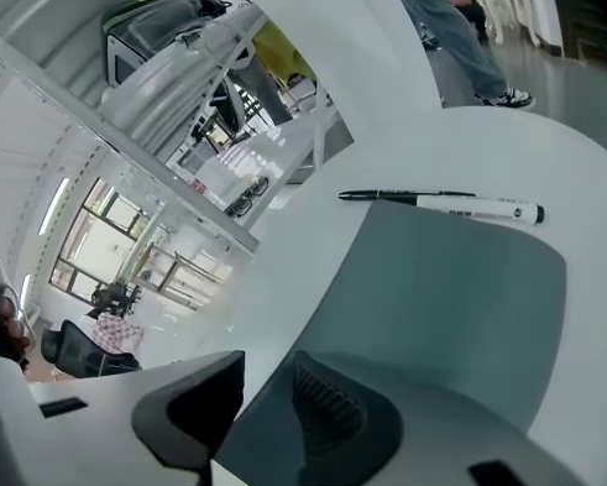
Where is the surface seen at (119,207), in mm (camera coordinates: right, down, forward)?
(-4281, -950, 3133)

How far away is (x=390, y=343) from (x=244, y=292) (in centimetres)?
19.6

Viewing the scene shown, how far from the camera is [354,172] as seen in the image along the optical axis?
0.25 metres

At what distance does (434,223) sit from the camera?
14.2 centimetres

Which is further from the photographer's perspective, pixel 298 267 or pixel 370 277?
pixel 298 267

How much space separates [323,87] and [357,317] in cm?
62.1

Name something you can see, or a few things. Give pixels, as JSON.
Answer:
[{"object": "notebook", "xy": [454, 304]}]

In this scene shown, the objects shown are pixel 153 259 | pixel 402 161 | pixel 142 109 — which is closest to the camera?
pixel 402 161

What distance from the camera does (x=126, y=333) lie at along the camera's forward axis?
5.442 ft

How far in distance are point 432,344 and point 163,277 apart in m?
1.77

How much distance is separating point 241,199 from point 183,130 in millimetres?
1137

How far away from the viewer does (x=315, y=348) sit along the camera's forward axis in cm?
11.6

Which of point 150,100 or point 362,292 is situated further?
point 150,100

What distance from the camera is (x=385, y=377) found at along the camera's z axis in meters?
0.10

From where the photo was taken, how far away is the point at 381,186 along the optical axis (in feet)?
0.68

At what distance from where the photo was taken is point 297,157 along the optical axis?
1.737 ft

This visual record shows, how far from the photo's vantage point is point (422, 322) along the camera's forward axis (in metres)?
0.11

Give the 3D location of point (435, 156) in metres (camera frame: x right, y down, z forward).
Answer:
(0.151, -0.098, 0.185)
